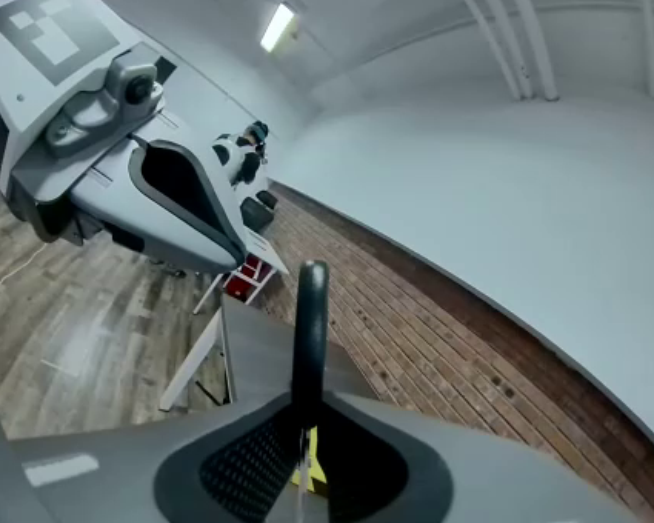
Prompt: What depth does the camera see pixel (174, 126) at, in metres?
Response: 0.12 metres

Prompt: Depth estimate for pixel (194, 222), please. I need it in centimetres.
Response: 12 centimetres

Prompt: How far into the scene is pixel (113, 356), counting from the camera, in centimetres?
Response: 92 centimetres

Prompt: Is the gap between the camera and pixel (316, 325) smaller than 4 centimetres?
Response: no

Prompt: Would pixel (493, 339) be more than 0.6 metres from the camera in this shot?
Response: yes

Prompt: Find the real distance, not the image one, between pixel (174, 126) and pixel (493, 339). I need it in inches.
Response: 46 inches

